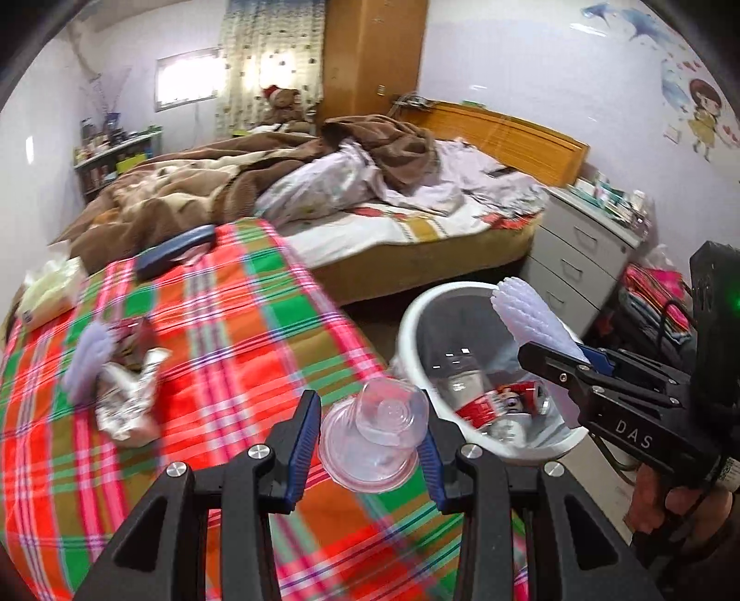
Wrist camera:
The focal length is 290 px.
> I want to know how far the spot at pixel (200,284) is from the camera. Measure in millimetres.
roughly 312mm
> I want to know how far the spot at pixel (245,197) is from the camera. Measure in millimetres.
roughly 537mm
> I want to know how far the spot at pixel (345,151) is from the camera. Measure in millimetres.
roughly 802mm
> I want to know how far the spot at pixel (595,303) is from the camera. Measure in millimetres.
roughly 781mm
